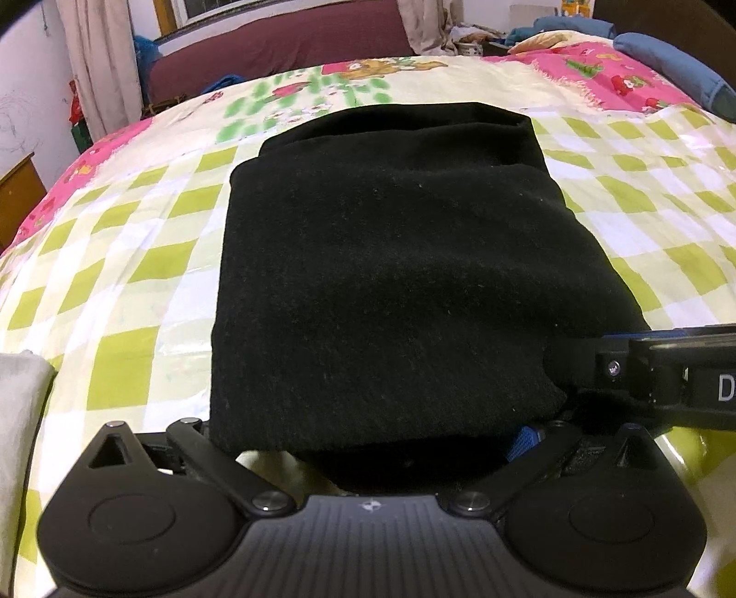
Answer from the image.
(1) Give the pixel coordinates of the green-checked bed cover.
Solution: (137, 257)
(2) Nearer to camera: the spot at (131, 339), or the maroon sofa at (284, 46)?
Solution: Pretty sure it's the spot at (131, 339).
